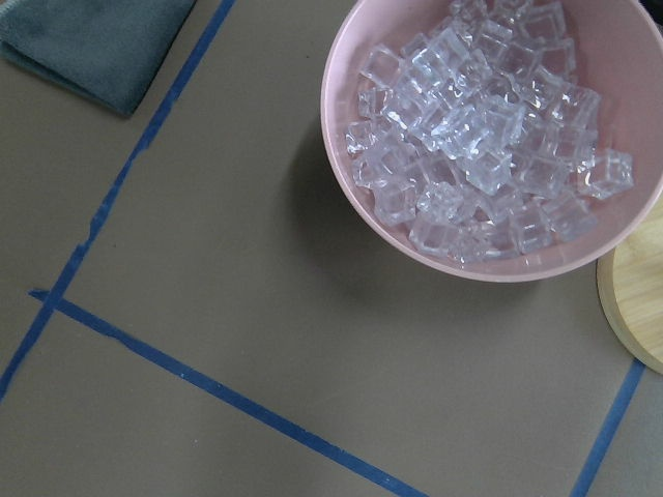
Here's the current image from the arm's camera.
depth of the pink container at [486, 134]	29.9 cm
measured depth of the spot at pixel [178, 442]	34.7 cm
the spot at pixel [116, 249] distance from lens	36.2 cm
